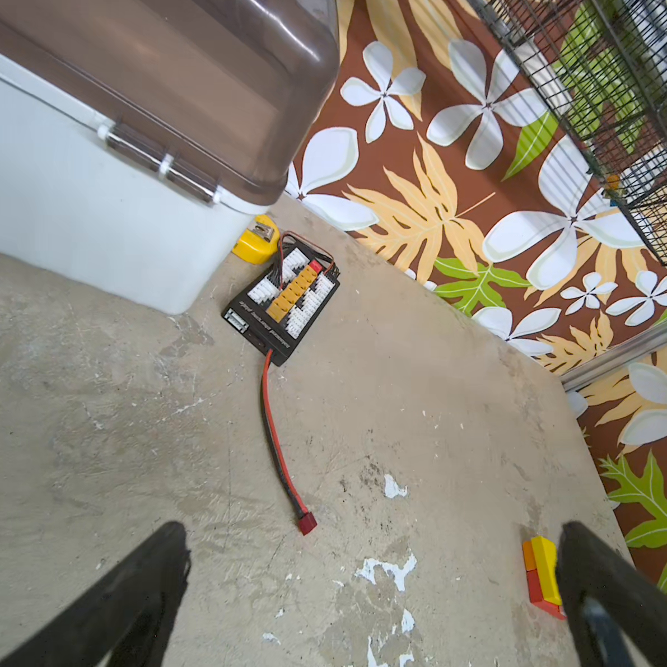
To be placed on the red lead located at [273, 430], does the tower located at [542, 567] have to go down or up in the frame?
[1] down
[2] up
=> 2
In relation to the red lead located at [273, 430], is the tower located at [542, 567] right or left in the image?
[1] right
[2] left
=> 1
